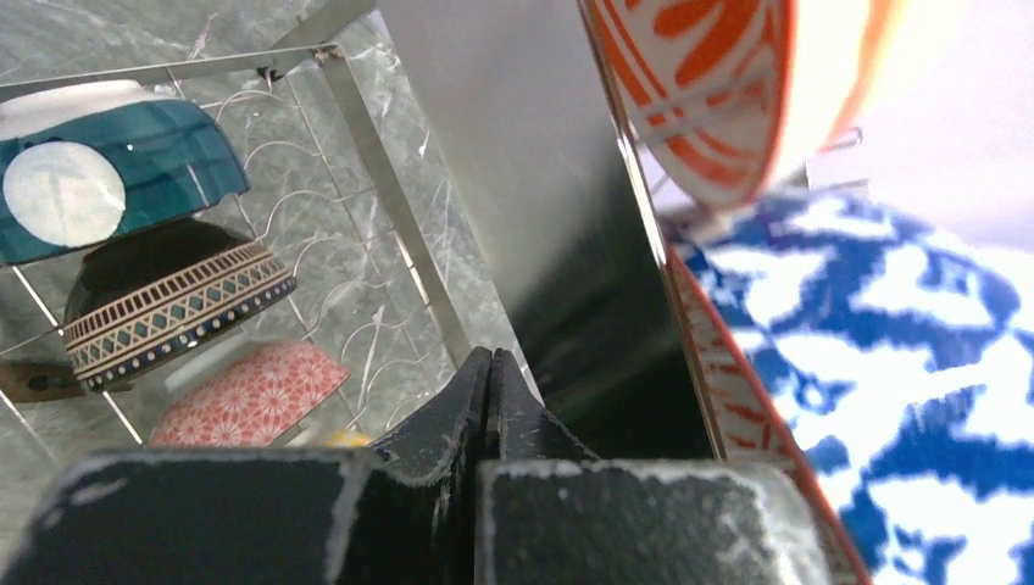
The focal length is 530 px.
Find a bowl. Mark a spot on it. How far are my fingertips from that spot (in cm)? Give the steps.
Where the fingertips would meet: at (494, 357), depth ≈ 14.9 cm
Bowl: at (120, 161), depth ≈ 21.4 cm
Ahead = object depth - fingertip depth = 21.4 - 14.9 = 6.5 cm
Right of the fingertips ≈ -15.7 cm
Down from the fingertips ≈ -7.3 cm
Total distance = √(ahead² + right² + down²) = √(6.5² + (-15.7)² + (-7.3)²) = 18.5 cm
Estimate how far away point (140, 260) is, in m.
0.236
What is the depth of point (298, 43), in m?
0.460
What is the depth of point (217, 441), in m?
0.256
